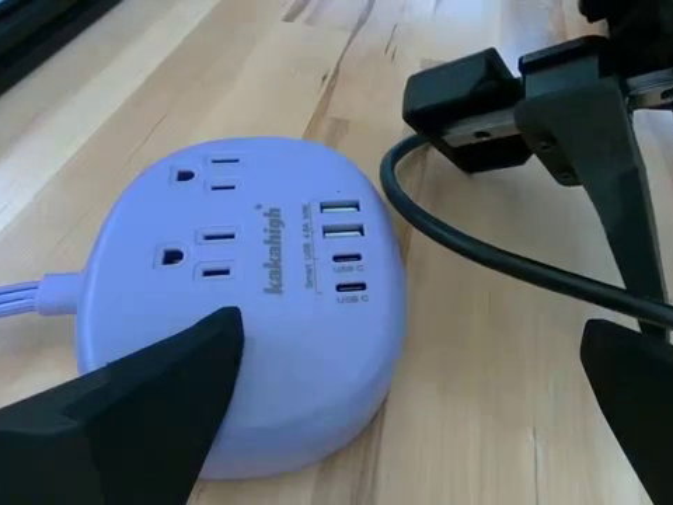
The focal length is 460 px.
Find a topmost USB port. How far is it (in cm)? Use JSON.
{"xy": [348, 205], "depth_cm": 14.1}
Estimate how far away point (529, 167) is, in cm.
20.5
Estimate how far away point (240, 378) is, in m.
0.106
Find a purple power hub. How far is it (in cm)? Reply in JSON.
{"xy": [248, 225], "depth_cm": 13.2}
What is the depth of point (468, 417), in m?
0.134
